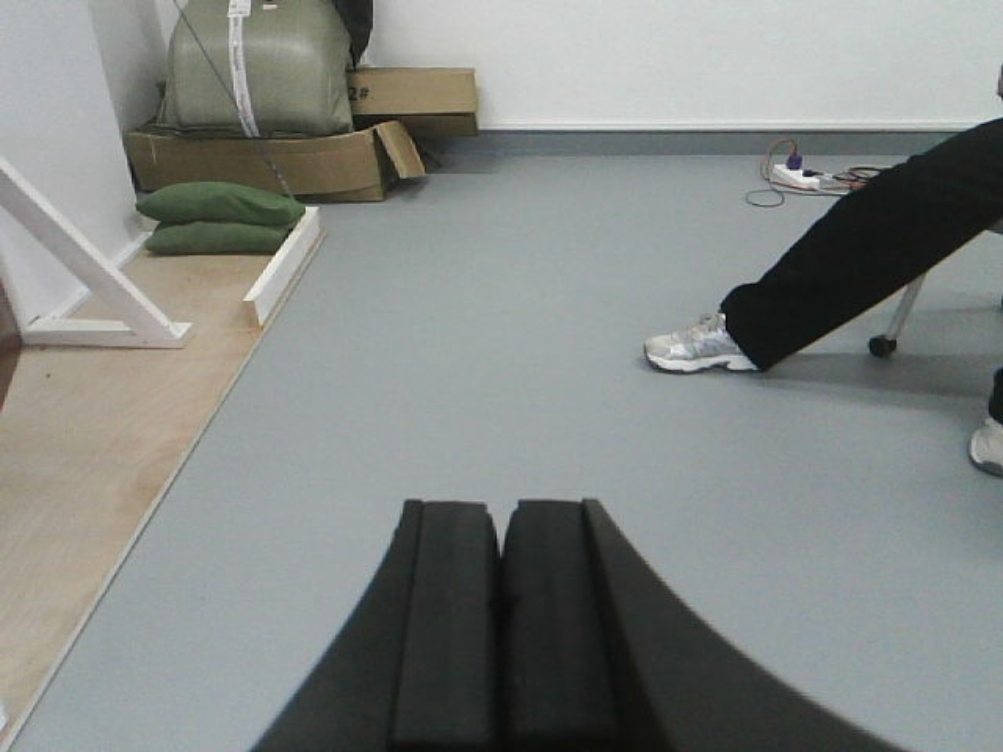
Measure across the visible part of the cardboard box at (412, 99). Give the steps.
Actual size ≈ 24.0 cm
Edges: (412, 68), (412, 135)
Size in pixels = 135 - 68 = 67 px
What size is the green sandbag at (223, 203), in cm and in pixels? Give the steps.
Actual size ≈ 47.7 cm
Edges: (138, 201), (303, 205)
Size in pixels = √((303 - 138)² + (205 - 201)²) = 165 px
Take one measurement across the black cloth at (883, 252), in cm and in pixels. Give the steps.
Actual size ≈ 21.7 cm
Edges: (845, 196), (905, 284)
Size in pixels = √((905 - 845)² + (284 - 196)²) = 107 px
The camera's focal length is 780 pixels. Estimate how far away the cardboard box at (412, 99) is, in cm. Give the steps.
Distance = focal length × actual size / size in pixels = 780 × 24.0 / 67 = 279.4 cm
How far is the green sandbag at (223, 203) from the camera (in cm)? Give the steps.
Distance = focal length × actual size / size in pixels = 780 × 47.7 / 165 = 225.5 cm
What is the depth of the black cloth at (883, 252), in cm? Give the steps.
Distance = focal length × actual size / size in pixels = 780 × 21.7 / 107 = 158.2 cm
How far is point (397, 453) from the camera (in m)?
1.577
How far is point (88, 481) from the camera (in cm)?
149.5
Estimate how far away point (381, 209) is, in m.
2.750
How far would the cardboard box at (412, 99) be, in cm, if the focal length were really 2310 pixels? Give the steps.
Distance = focal length × actual size / size in pixels = 2310 × 24.0 / 67 = 827.5 cm
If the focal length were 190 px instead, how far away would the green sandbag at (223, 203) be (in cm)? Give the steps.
Distance = focal length × actual size / size in pixels = 190 × 47.7 / 165 = 54.9 cm
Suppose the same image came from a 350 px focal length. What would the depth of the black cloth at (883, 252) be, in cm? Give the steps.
Distance = focal length × actual size / size in pixels = 350 × 21.7 / 107 = 71.0 cm
